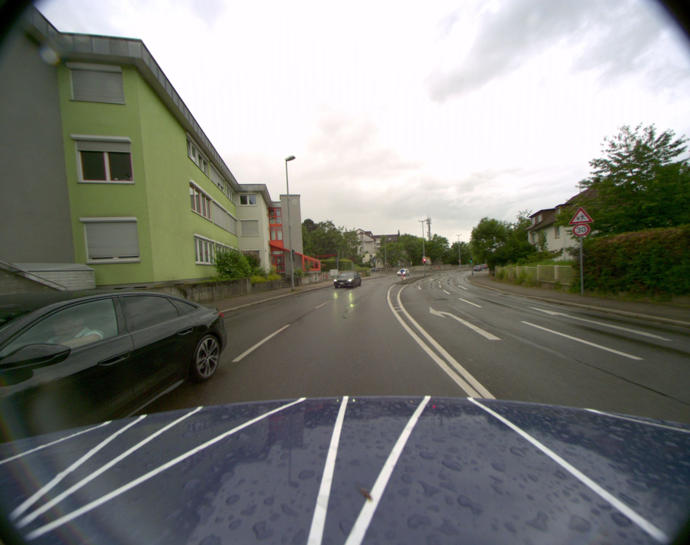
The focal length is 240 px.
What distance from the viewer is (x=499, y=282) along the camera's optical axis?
2382 centimetres

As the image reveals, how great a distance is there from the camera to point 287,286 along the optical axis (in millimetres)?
23190

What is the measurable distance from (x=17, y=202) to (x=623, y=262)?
70.8ft

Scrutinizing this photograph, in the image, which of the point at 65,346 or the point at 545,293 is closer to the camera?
the point at 65,346

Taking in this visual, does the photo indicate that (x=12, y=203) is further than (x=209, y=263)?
No

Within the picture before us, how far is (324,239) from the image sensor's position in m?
64.8

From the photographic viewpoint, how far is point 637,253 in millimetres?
8933

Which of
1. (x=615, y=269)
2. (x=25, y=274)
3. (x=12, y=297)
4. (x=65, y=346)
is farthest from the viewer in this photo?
(x=615, y=269)

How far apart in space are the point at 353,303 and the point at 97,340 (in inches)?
427

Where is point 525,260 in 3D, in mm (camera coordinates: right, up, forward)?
(19370, 1613, 26272)

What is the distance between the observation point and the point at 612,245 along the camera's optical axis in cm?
991

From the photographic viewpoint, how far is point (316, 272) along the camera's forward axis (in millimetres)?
31684

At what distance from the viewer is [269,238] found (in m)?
32.3

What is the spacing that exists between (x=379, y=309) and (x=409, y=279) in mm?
24341

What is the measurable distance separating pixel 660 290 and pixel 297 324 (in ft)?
41.4

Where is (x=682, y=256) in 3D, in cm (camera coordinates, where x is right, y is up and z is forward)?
(1055, 60, 760)

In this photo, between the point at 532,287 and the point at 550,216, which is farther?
the point at 550,216

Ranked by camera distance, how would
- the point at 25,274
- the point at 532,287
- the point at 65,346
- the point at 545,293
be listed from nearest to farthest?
the point at 65,346 → the point at 25,274 → the point at 545,293 → the point at 532,287

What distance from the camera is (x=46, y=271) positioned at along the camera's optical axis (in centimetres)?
805

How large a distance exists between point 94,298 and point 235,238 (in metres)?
16.0

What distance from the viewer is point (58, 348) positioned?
7.29ft

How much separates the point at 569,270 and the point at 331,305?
13047 mm

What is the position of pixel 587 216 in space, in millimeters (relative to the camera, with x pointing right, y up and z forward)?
(13557, 3292, 13592)
